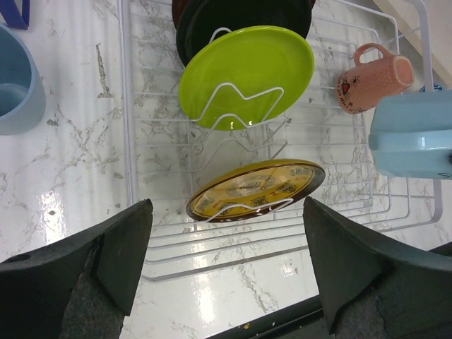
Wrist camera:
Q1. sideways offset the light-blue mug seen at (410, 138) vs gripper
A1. Right 14.1 cm.

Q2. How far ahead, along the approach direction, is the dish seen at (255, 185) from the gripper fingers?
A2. ~10.1 cm.

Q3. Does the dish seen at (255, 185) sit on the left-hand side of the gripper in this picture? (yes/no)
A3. No.

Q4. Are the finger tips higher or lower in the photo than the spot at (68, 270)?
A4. Higher.

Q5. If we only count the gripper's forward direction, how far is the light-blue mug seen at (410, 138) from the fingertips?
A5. ~7.3 cm.

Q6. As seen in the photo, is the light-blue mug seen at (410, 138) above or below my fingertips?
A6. Above.

